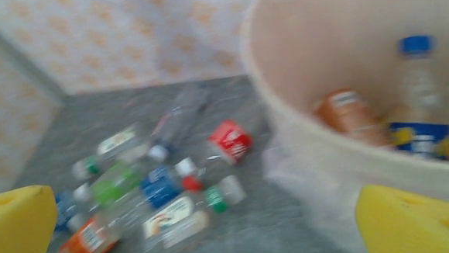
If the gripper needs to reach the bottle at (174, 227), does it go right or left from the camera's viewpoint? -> left
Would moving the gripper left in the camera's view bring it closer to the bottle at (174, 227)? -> yes
